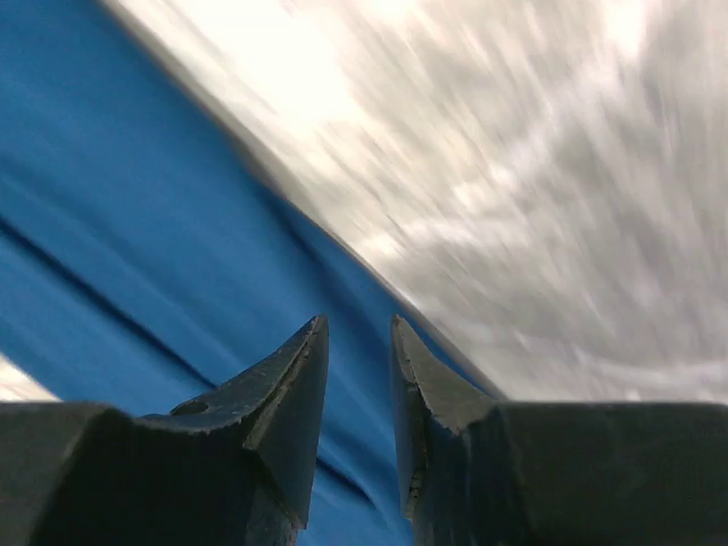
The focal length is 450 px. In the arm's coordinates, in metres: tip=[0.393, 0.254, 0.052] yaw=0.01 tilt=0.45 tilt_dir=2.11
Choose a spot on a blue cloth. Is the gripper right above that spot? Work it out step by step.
Blue cloth: at (157, 272)
Where the gripper would land: (382, 274)
Gap right in the image ≈ -0.105 m
Gap up in the image ≈ -0.011 m
Image right, in the arm's axes = (cos(yaw), sin(yaw)) = (cos(0.01), sin(0.01)) = (1.000, 0.010)
Image up, in the arm's axes = (-sin(yaw), cos(yaw)) = (-0.010, 1.000)
Move = gap right * image right + gap up * image up = -0.105 * (1.000, 0.010) + (-0.011) * (-0.010, 1.000) = (-0.105, -0.012) m
Target = tip + move = (0.393, 0.254) + (-0.105, -0.012) = (0.288, 0.242) m
Distance to move = sqrt((-0.105)^2 + (-0.012)^2) = 0.106 m
Lined up (within 0.02 m)? 0.106 >= 0.02, so no
